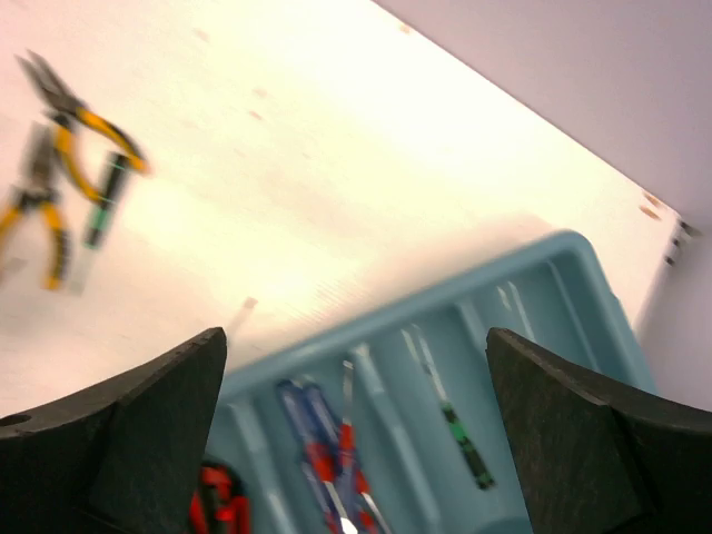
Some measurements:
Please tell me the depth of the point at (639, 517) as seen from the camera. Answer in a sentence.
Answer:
From where the picture was taken, the point at (639, 517) is about 0.070 metres away.
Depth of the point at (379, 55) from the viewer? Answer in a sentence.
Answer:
In this image, the depth of the point at (379, 55) is roughly 0.518 metres.
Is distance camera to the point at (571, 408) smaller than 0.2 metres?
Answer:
Yes
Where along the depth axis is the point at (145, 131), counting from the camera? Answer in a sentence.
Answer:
Looking through the camera, the point at (145, 131) is about 0.451 metres away.
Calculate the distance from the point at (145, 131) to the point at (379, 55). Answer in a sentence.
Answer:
In the real scene, the point at (145, 131) and the point at (379, 55) are separated by 0.279 metres, point to point.
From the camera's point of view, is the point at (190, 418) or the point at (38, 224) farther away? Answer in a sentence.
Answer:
In terms of distance to the camera, between the point at (38, 224) and the point at (190, 418) the larger belongs to the point at (38, 224).
